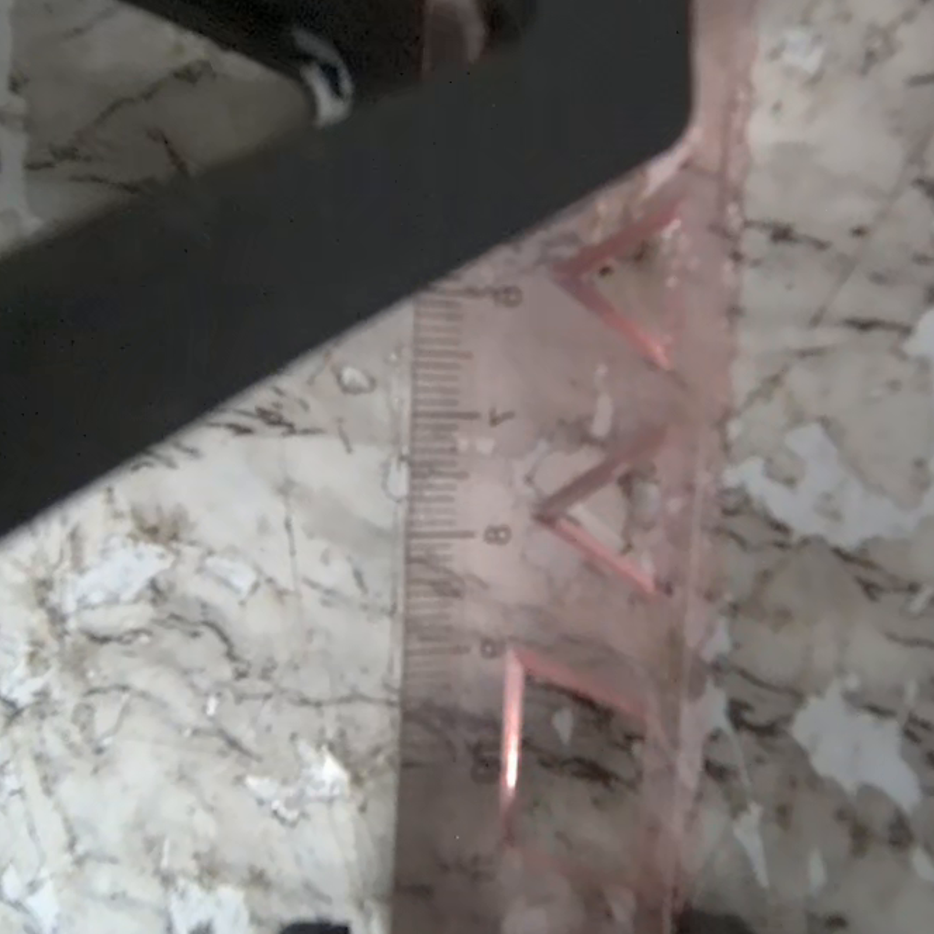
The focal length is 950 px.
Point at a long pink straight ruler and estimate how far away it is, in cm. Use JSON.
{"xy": [559, 906], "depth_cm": 10.0}
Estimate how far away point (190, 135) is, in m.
0.103
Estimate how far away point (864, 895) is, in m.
0.093
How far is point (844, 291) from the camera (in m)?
0.088
